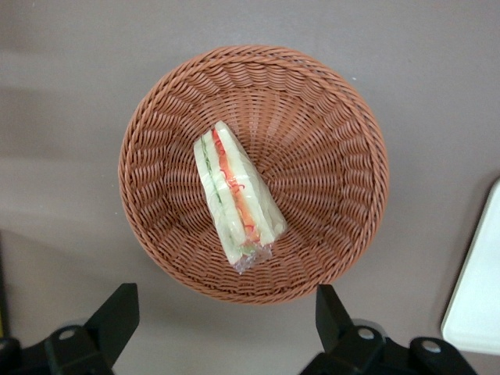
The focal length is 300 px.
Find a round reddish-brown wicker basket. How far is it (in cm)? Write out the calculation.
Pixel: (328, 117)
Edge pixels: (119, 175), (387, 175)
Span in the image = 387 - 119 = 268 px
True span ≈ 28.8 cm
Depth = focal length × true span / span in the image = 300 × 28.8 / 268 = 32.2 cm
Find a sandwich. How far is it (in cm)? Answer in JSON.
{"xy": [233, 195], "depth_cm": 29.1}
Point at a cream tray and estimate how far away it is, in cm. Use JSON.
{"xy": [480, 297], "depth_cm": 41.4}
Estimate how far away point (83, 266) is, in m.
0.436
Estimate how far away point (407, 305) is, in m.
0.427
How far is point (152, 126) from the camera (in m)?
0.328
